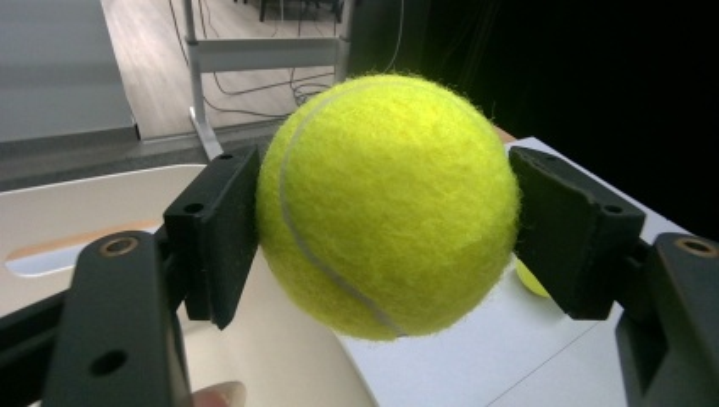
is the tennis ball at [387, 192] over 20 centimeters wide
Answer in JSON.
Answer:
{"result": false}
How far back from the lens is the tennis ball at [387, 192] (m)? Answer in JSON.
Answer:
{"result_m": 0.08}
